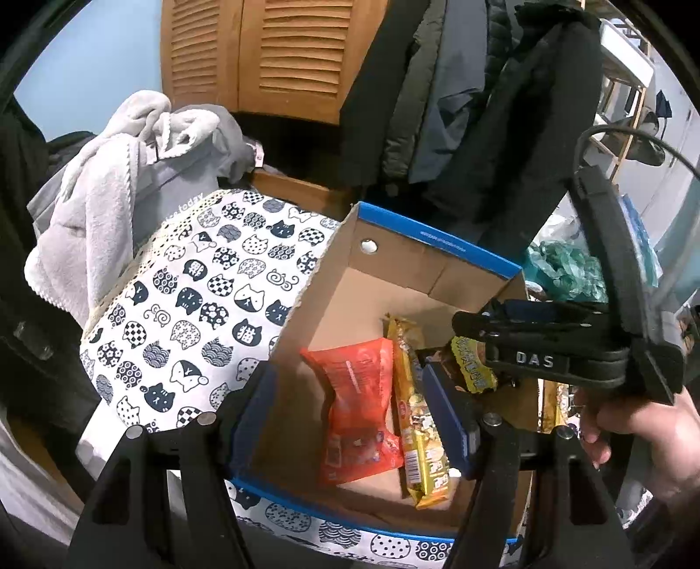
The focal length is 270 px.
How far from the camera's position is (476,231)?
623mm

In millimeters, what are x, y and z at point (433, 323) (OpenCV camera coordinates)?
(117, 39, 356)

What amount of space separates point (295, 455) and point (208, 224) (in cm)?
36.6

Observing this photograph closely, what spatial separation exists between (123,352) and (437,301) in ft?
1.46

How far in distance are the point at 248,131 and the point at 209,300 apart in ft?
2.45

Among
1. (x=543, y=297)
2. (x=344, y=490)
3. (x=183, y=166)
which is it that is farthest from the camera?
(x=543, y=297)

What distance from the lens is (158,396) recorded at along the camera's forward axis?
9.14 inches

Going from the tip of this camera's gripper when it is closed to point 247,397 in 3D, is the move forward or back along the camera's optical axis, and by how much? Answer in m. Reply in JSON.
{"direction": "back", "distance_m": 0.045}

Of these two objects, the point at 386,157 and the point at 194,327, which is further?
the point at 386,157

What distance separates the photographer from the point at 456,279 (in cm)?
34.0

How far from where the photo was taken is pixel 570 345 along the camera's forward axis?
0.310 ft

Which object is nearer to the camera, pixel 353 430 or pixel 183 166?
pixel 353 430

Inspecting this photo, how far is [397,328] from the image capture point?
301 millimetres

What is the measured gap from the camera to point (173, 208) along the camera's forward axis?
361 mm

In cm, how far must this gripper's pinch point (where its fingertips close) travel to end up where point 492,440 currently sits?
8.1

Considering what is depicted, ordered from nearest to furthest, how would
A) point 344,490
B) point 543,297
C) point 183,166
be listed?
point 344,490
point 183,166
point 543,297

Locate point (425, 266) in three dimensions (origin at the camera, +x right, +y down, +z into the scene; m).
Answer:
(0.102, -0.038, 0.344)

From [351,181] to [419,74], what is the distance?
0.991 feet

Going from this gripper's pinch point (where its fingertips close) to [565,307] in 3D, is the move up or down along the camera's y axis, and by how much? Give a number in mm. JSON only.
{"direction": "up", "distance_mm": 25}

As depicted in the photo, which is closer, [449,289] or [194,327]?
[194,327]

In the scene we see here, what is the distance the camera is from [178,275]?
326 millimetres

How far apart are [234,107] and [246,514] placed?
3.014ft

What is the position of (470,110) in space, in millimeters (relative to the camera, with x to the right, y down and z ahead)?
(277, -418, 452)

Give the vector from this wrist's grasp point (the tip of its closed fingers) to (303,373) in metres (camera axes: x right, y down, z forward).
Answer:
(-0.049, 0.052, 0.155)

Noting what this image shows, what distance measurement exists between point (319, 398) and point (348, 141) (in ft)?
1.75

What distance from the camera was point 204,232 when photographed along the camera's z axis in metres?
0.37

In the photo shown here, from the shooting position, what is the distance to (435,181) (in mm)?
582
